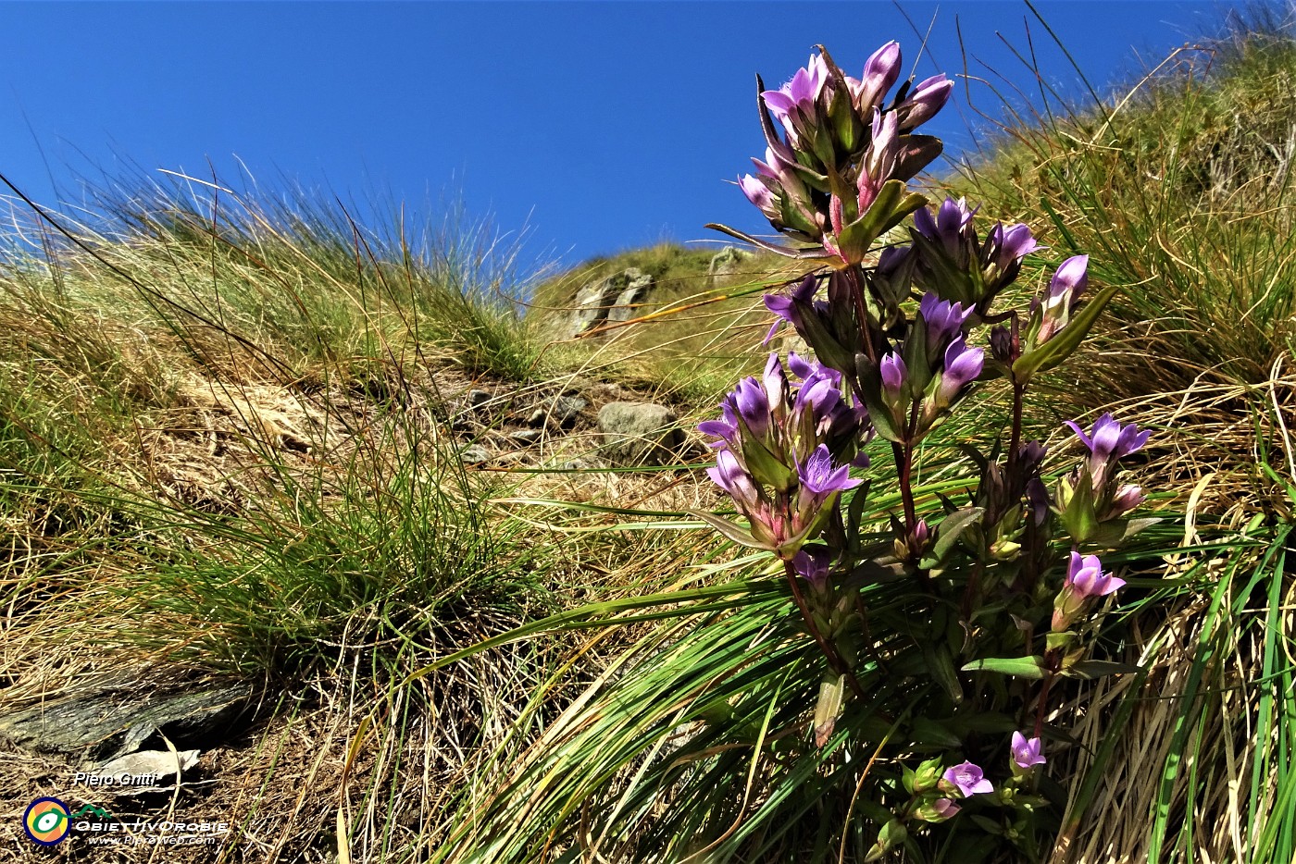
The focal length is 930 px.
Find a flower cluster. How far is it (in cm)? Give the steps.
Pixel: (787, 450)
Edges: (771, 549), (800, 359)
Size in pixels = √((800 - 771)² + (549 - 359)²) = 192 px
Actual size ≈ 5.0 cm
Distance = focal length · actual size / size in pixels = 930 · 5.0 / 192 = 24.2 cm
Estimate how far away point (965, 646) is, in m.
0.26
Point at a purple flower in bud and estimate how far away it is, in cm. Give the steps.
Pixel: (878, 161)
Edges: (839, 233), (893, 112)
Size in pixels = √((893 - 839)² + (233 - 112)²) = 133 px
Actual size ≈ 3.4 cm
Distance = focal length · actual size / size in pixels = 930 · 3.4 / 133 = 23.8 cm
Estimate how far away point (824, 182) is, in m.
0.24
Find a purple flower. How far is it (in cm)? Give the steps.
Pixel: (1062, 297)
Edges: (1037, 343), (1082, 255)
Size in pixels = √((1082 - 1037)² + (343 - 255)²) = 99 px
Actual size ≈ 2.6 cm
Distance = focal length · actual size / size in pixels = 930 · 2.6 / 99 = 24.4 cm
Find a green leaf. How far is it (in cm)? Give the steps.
Pixel: (1063, 339)
Edges: (1015, 379), (1120, 287)
Size in pixels = √((1120 - 1015)² + (379 - 287)²) = 140 px
Actual size ≈ 3.6 cm
Distance = focal length · actual size / size in pixels = 930 · 3.6 / 140 = 23.9 cm
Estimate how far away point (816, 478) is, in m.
0.23
